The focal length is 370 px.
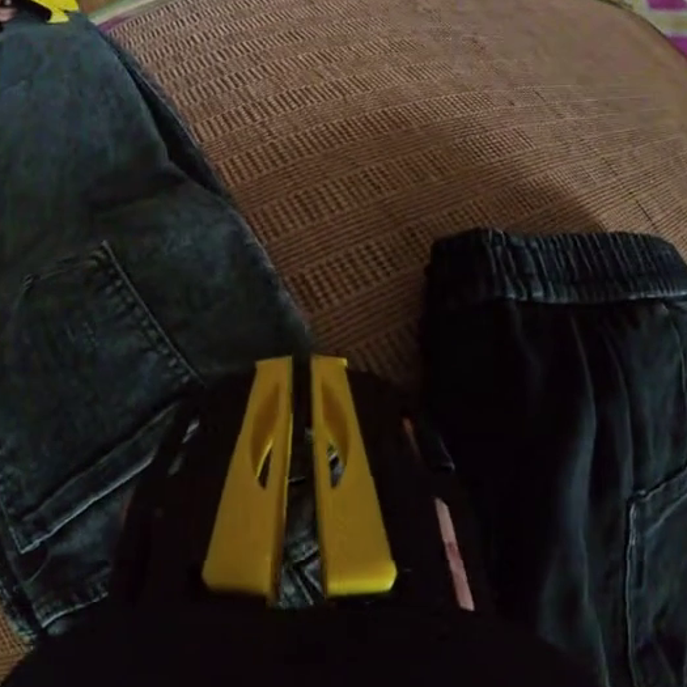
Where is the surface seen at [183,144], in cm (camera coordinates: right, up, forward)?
(-14.9, 19.3, 30.6)

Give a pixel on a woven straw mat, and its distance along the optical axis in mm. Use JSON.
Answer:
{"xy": [462, 102], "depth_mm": 397}

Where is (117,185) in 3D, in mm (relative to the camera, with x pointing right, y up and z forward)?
(-208, 151, 288)

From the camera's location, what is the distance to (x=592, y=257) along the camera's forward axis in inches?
9.34

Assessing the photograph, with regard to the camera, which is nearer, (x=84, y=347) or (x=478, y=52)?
(x=84, y=347)

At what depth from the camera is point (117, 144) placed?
305mm

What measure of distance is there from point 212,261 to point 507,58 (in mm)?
565

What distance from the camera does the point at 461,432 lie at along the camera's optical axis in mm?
209

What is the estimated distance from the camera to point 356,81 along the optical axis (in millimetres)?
386

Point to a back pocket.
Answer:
(68, 352)

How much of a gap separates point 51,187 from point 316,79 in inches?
12.58

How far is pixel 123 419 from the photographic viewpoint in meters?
0.210

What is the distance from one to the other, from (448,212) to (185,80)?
0.348 m

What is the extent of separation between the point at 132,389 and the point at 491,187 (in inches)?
14.81

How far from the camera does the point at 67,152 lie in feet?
0.961

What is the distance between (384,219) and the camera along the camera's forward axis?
0.322 m

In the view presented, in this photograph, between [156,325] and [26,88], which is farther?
[26,88]

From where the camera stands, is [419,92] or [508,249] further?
[419,92]

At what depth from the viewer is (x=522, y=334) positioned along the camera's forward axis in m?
0.214
